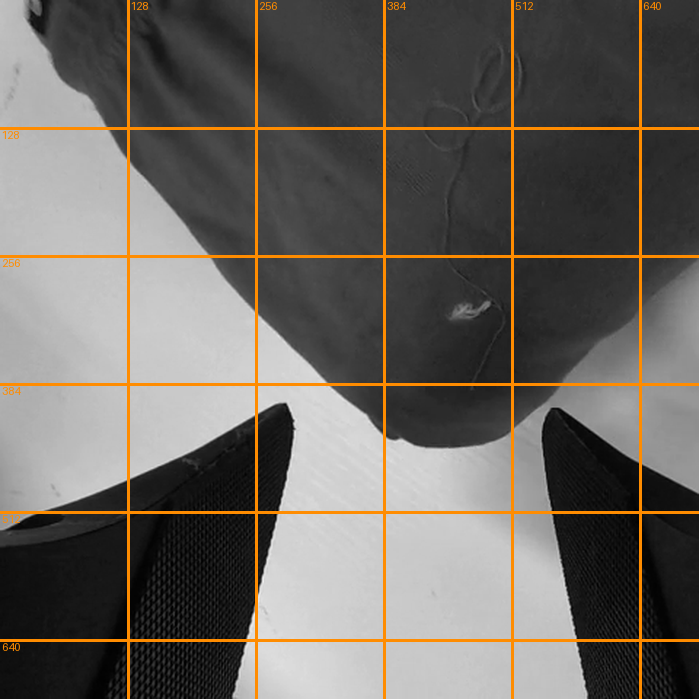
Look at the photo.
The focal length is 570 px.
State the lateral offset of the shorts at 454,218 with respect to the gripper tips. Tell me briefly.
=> Estimate: 1.0 centimetres to the right.
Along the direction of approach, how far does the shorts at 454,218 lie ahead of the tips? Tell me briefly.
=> 3.1 centimetres along the approach axis.
